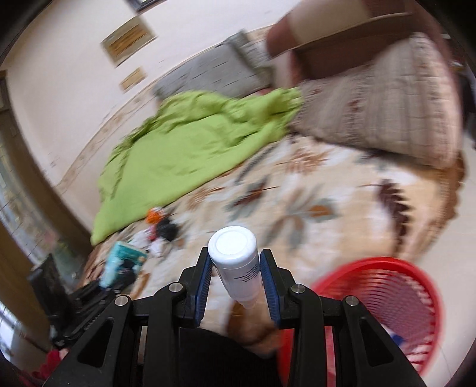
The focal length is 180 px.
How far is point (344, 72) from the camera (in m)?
0.457
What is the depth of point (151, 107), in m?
0.915
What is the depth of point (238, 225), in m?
0.401
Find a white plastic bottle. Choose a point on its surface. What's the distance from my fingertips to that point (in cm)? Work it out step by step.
Where the fingertips would meet: at (236, 256), depth ≈ 12.9 cm
White plastic bottle: at (236, 263), depth ≈ 11.0 cm
Ahead = object depth - fingertip depth = 11.0 - 12.9 = -1.9 cm
Right of the fingertips ≈ 0.0 cm
Down from the fingertips ≈ -0.1 cm
Distance = √(ahead² + right² + down²) = √((-1.9)² + 0.0² + (-0.1)²) = 1.9 cm
